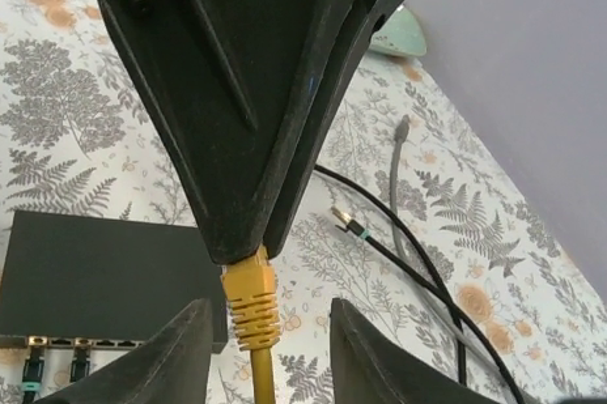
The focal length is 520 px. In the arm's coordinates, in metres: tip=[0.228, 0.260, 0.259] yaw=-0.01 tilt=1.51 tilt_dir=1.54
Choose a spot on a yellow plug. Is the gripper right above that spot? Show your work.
Yellow plug: at (250, 283)
Going straight down, the gripper lands at: (270, 312)
Offset right in the picture ≈ -0.009 m
Offset up in the picture ≈ 0.001 m
Picture right, in the arm's axes = (cos(yaw), sin(yaw)) = (cos(-0.01), sin(-0.01)) = (1.000, -0.010)
Picture up, in the arm's axes = (-sin(yaw), cos(yaw)) = (0.010, 1.000)
Move = offset right × picture right + offset up × picture up = -0.009 × (1.000, -0.010) + 0.001 × (0.010, 1.000) = (-0.009, 0.001) m
Goal = tip + move = (0.228, 0.260) + (-0.009, 0.001) = (0.219, 0.261) m
Length of the move = √((-0.009)² + 0.001²) = 0.009 m
Lined up (within 0.02 m)? 0.009 < 0.02, so yes
